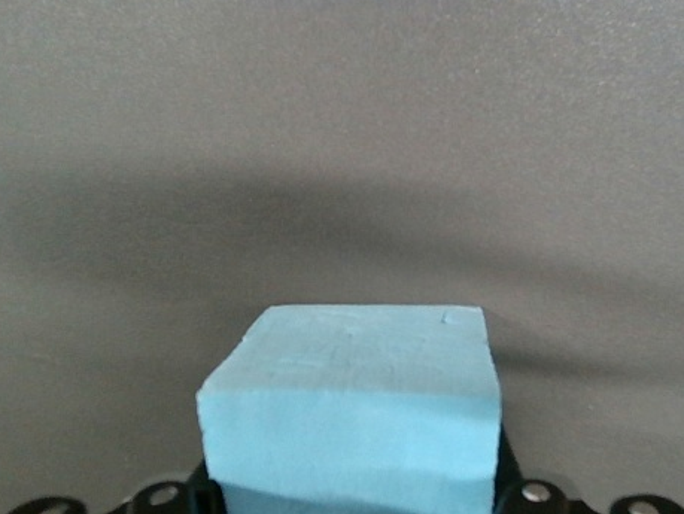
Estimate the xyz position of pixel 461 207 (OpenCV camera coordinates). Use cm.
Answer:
(3.3, -1.4, 15.9)

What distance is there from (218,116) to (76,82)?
0.04 m

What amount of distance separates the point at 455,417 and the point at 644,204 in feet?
0.27

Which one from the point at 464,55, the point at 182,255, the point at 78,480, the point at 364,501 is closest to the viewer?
the point at 364,501

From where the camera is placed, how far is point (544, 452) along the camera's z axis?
17.3cm

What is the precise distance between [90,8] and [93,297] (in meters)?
0.08

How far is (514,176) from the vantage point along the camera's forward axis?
0.15 meters

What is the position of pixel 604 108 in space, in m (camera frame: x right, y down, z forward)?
(0.070, -0.040, 0.147)

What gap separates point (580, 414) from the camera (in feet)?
0.55

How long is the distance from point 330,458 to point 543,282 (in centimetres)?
7.8

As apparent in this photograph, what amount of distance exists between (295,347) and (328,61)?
3.00 inches

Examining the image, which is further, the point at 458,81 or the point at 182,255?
the point at 182,255

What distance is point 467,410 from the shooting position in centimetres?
11.9

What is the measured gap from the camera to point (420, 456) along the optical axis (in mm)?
122

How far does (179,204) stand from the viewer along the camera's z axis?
171mm

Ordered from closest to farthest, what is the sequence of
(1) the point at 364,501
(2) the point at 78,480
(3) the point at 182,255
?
1. (1) the point at 364,501
2. (3) the point at 182,255
3. (2) the point at 78,480

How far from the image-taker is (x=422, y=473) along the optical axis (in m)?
0.12

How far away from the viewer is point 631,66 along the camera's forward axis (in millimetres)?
144

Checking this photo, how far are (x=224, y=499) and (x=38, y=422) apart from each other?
99mm

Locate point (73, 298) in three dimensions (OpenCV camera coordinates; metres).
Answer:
(-0.082, 0.013, 0.184)

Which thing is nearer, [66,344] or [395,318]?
[395,318]

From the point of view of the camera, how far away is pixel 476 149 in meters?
0.15

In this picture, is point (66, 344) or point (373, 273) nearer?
point (373, 273)
